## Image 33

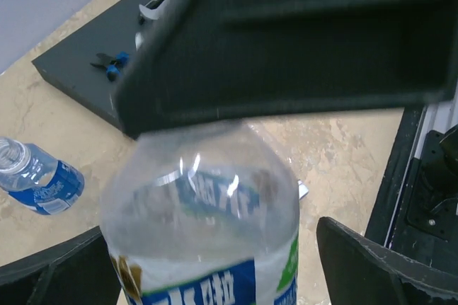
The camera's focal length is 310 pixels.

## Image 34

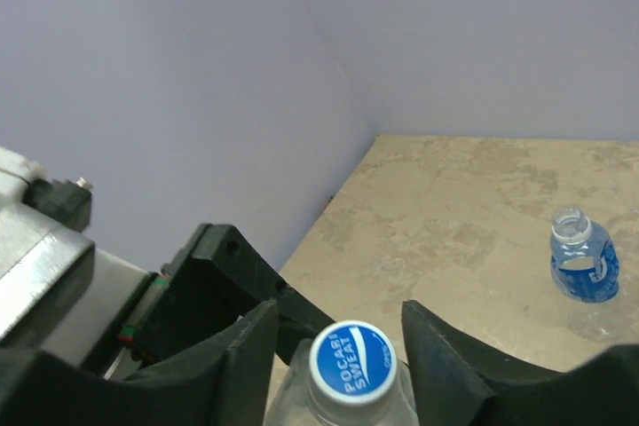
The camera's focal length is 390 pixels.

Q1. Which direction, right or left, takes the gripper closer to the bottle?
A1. right

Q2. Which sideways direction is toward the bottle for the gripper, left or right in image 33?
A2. left

